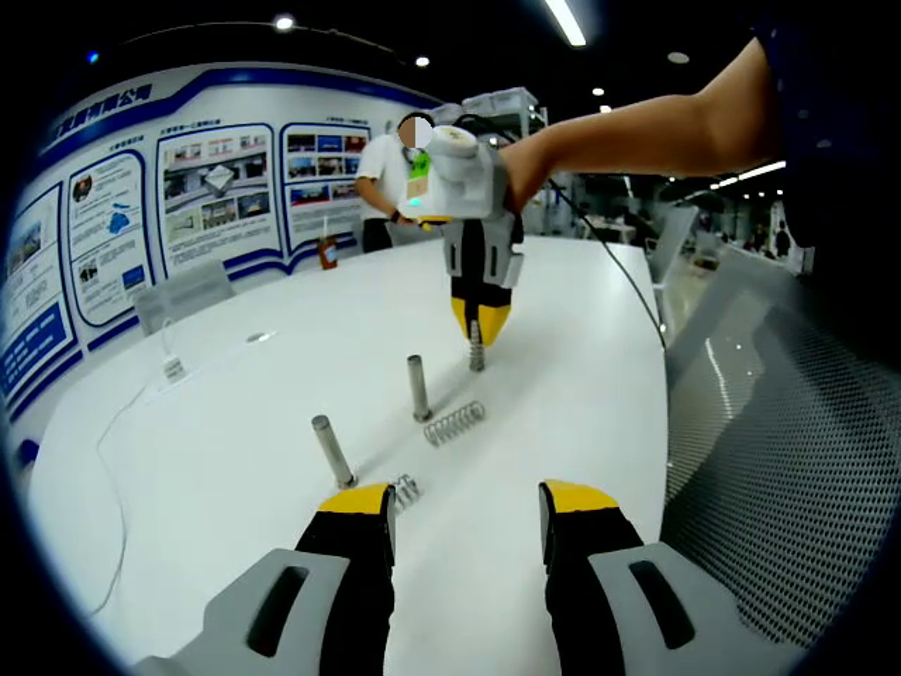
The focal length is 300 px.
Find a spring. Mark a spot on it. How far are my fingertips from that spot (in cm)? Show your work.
Where the fingertips would meet: at (467, 486), depth ≈ 11.6 cm
Spring: at (442, 430), depth ≈ 23.7 cm
Forward = object depth - fingertip depth = 23.7 - 11.6 = 12.1 cm
Right of the fingertips ≈ -1.7 cm
Down from the fingertips ≈ 1.0 cm
Total distance = √(forward² + right² + down²) = √(12.1² + (-1.7)² + 1.0²) = 12.3 cm
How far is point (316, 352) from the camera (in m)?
0.379
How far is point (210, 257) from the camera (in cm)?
144.2
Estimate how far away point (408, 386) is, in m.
0.298
